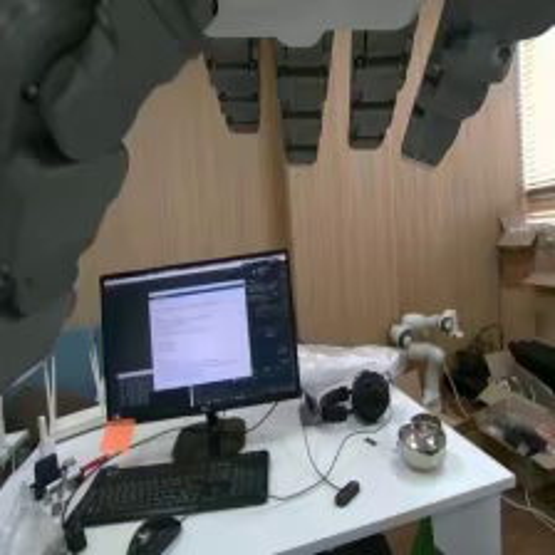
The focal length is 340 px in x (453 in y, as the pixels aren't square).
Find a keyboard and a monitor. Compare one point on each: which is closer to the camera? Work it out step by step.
Keyboard: pixel (117, 494), depth ≈ 79.4 cm
Monitor: pixel (199, 338), depth ≈ 97.2 cm
Compare the depths: 79.4 < 97.2
Closer: keyboard
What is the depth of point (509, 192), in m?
3.097
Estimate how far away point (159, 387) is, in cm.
95.4
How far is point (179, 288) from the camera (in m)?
0.978
